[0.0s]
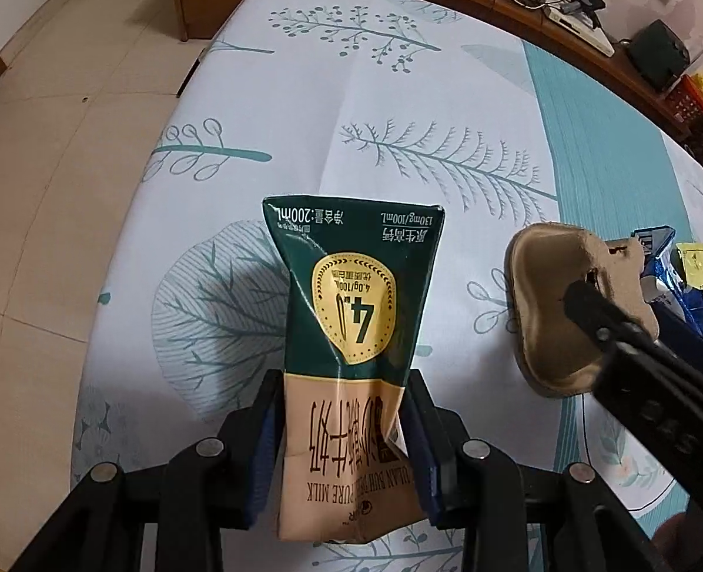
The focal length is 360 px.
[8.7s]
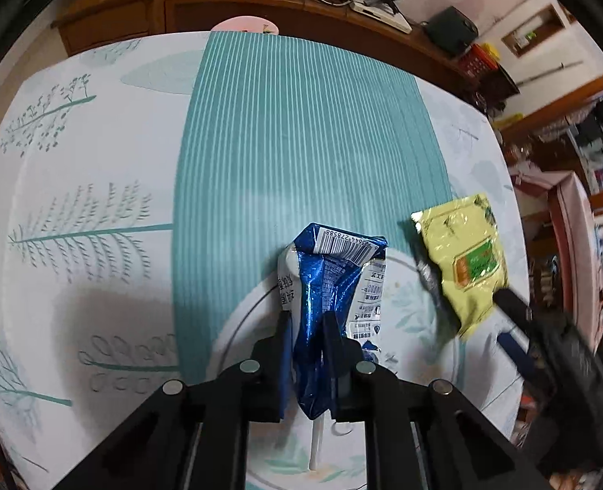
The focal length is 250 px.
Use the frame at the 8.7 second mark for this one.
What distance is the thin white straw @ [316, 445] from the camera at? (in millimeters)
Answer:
121
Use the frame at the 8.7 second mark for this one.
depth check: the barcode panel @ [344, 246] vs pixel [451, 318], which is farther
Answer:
pixel [451, 318]
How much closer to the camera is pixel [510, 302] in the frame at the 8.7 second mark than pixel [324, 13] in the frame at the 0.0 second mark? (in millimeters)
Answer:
89
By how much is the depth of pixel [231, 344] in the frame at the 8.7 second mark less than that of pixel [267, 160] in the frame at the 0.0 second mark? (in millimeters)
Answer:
51
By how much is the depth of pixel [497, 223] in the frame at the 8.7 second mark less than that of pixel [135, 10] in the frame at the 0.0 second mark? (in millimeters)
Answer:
796
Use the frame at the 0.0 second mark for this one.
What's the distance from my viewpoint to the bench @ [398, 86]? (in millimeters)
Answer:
205
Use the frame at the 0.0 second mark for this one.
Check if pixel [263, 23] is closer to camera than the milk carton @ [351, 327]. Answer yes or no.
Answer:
No
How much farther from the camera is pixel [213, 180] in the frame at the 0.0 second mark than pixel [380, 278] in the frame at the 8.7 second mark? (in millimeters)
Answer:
31
